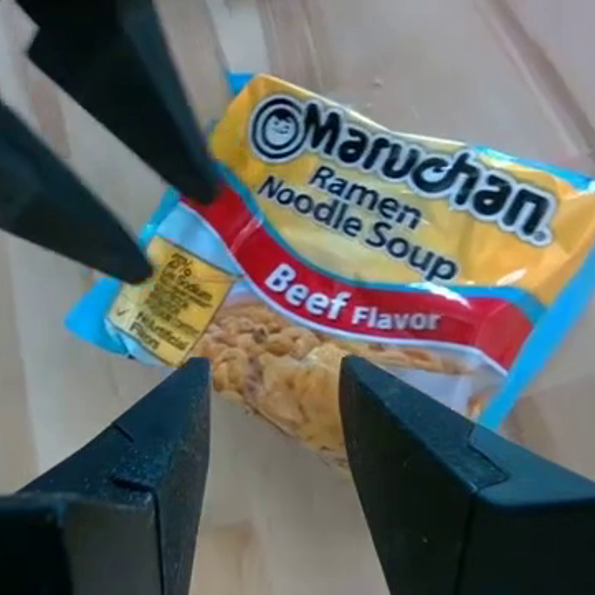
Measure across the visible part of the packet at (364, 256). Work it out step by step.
Real span ≈ 9.5 cm
Opposite edges: (281, 429), (422, 137)
Span in pixels = √((422 - 281)² + (429 - 137)²) = 324 px
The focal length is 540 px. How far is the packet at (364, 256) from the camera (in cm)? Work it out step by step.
Distance from the camera = focal length × real span / span in pixels = 540 × 9.5 / 324 = 15.8 cm
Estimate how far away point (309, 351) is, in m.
0.154
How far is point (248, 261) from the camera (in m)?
0.170
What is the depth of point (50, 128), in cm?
26.9
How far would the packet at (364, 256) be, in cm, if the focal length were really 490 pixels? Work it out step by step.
Distance from the camera = focal length × real span / span in pixels = 490 × 9.5 / 324 = 14.4 cm
